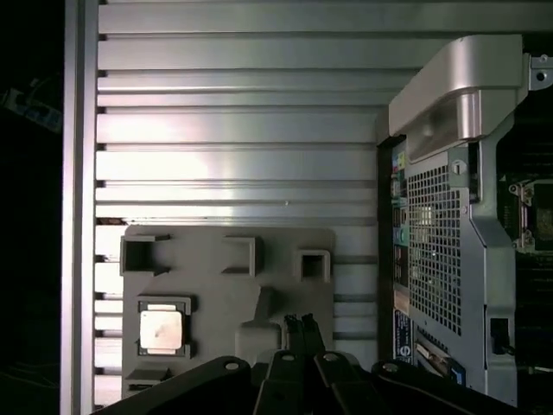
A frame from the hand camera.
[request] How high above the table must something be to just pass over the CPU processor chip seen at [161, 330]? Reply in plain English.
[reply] Its top is 2.1 centimetres up.
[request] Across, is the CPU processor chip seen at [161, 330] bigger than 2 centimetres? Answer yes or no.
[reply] Yes
